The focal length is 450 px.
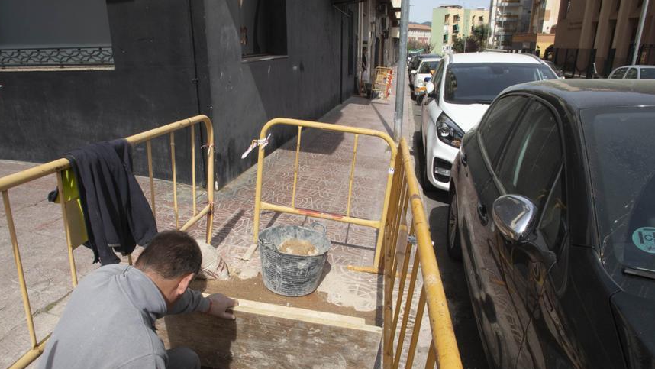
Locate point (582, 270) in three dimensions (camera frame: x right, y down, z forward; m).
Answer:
(1.03, 0.35, 1.86)

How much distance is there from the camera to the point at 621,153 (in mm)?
2280

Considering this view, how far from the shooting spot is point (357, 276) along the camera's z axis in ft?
13.3

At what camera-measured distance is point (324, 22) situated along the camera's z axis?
12.2 m

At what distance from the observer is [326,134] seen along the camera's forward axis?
10871mm

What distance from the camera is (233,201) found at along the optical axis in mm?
5793

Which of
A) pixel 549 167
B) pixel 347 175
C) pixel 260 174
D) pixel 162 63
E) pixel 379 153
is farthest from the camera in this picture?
pixel 379 153

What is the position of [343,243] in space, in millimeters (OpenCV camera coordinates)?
(172, 632, 4834)

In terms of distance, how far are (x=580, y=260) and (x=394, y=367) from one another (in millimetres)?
951

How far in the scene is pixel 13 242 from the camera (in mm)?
2202

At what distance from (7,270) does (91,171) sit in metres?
2.13

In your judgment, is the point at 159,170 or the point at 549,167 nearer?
the point at 549,167

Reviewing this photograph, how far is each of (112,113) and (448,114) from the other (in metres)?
4.64

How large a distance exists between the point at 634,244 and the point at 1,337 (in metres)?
3.79

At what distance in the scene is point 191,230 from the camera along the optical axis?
477 centimetres

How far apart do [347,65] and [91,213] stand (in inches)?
628

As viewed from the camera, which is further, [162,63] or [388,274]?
[162,63]

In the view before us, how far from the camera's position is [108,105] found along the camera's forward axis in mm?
6212

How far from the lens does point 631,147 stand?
2.31 m

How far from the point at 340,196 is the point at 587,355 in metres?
4.74

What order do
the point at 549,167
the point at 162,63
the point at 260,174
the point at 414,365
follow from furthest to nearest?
the point at 162,63
the point at 260,174
the point at 414,365
the point at 549,167

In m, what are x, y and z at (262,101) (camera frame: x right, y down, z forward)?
(-1.09, -1.36, 7.59)

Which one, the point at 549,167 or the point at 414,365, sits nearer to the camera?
the point at 549,167
